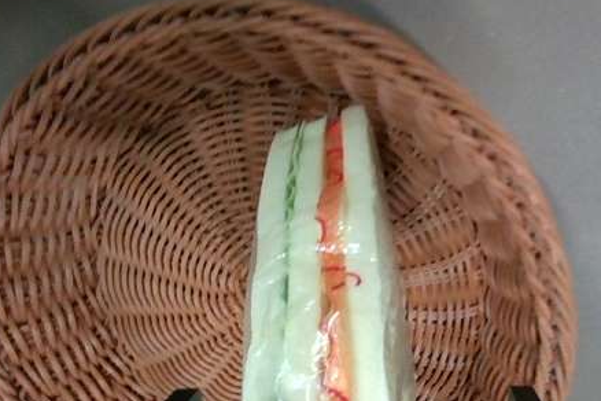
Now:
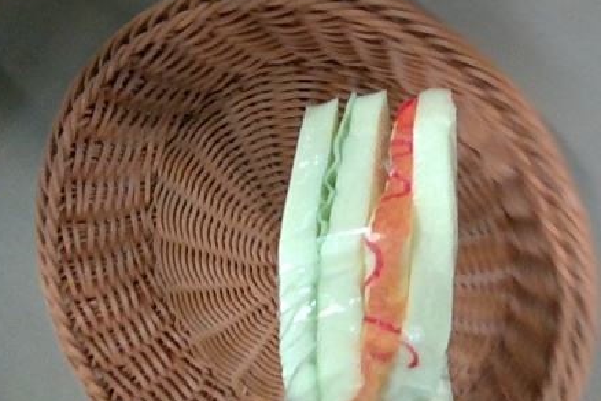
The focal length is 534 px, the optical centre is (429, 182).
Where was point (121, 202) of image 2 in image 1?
[62, 217]
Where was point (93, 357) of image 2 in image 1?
[22, 388]
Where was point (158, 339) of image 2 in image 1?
[97, 365]
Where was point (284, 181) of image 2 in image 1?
[252, 208]
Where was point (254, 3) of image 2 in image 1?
[237, 26]
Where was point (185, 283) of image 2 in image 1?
[132, 306]
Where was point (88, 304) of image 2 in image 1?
[18, 329]
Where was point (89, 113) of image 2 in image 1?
[33, 124]
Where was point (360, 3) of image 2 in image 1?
[353, 38]
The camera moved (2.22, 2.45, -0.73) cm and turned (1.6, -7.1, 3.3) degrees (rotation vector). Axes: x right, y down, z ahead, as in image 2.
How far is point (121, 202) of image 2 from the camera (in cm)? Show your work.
In image 1: (62, 217)
Lens distortion: small
Corrected for the turn = (62, 217) rotated by (-1.6, 7.1, -3.3) degrees = (154, 247)
Disparity in y = 247 - 202 = 45 px
Pixels from centre = 247 - 182 = 65 px
Depth = (focal length × move down - pixels from centre × move ahead) / disparity = (534 × 2.45 - 65 × (-0.73)) / 45 = (1308.3 - (-47.45)) / 45 = 1355.75 / 45 = 30.1 cm
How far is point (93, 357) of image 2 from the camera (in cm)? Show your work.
In image 1: (22, 388)
Lens distortion: small
Corrected for the turn = (22, 388) rotated by (-1.6, 7.1, -3.3) degrees = (126, 408)
Disparity in y = 408 - 357 = 51 px
Pixels from centre = 408 - 182 = 226 px
Depth = (focal length × move down - pixels from centre × move ahead) / disparity = (534 × 2.45 - 226 × (-0.73)) / 51 = (1308.3 - (-164.98)) / 51 = 1473.28 / 51 = 28.9 cm
